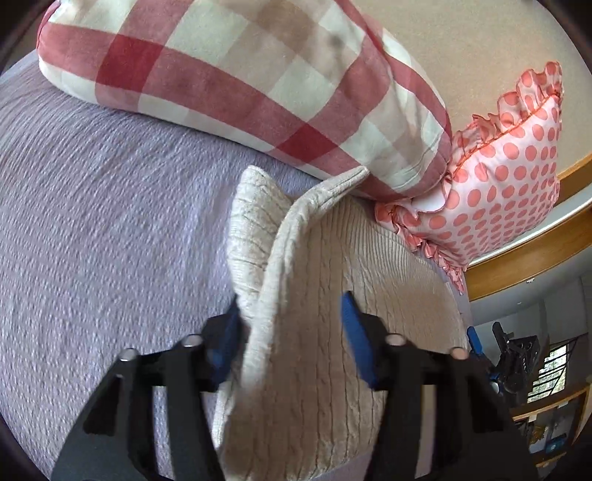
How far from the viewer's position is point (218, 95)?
0.340 ft

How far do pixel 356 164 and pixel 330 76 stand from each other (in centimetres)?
7.8

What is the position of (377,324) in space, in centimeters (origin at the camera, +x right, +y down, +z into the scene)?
(3.6, 3.5, 9.0)

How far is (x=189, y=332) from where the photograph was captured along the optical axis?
0.328 ft

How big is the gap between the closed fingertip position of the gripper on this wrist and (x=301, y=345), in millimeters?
31

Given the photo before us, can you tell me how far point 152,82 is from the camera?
0.082 meters

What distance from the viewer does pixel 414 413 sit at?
42mm

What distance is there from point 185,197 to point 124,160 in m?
0.049

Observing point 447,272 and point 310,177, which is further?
point 447,272

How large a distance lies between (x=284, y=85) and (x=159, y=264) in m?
0.120

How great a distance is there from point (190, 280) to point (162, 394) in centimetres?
6.3

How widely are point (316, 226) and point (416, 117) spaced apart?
133 millimetres

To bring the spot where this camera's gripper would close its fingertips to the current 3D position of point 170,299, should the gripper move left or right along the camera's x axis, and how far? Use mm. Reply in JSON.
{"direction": "left", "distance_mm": 63}

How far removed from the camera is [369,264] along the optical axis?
0.717 feet

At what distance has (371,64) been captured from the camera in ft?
0.370

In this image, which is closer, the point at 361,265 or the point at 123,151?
the point at 123,151

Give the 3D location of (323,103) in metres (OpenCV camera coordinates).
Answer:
(0.018, -0.088, 0.122)

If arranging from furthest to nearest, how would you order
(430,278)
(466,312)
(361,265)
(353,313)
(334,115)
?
(466,312), (430,278), (361,265), (334,115), (353,313)

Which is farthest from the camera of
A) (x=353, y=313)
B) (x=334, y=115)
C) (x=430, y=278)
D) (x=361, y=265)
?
(x=430, y=278)

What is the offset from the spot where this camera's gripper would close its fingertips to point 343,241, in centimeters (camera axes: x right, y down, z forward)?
(4.4, -3.7, 7.1)

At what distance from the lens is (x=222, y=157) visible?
0.495ft

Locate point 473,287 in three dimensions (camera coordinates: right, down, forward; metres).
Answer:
(1.435, 0.347, 1.374)

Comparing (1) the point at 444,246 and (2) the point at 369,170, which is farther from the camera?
(1) the point at 444,246

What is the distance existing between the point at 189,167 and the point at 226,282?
0.079 meters

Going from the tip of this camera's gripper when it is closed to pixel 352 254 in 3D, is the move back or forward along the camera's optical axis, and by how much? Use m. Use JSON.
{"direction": "forward", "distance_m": 0.074}

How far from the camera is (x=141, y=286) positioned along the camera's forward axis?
0.092 m

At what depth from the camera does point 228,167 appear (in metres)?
0.152
